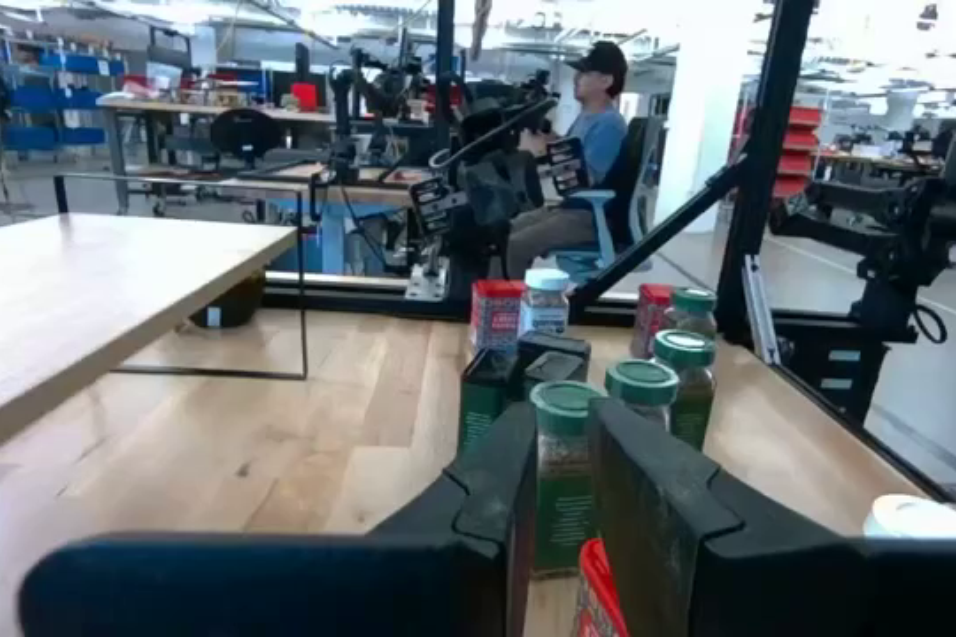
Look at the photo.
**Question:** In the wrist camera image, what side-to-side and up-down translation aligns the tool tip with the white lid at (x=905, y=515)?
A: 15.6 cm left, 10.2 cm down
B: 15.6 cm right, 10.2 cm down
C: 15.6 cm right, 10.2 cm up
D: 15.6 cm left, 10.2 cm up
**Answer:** B

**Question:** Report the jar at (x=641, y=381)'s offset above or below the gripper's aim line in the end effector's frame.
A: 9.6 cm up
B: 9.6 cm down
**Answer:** B

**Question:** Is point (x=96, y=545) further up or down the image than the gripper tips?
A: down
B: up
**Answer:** A

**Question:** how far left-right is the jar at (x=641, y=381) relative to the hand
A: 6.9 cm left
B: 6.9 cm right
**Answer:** B

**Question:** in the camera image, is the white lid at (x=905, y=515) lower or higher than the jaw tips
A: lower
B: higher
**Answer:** A

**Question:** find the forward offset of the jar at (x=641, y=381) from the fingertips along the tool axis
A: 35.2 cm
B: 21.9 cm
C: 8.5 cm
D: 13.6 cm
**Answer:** B

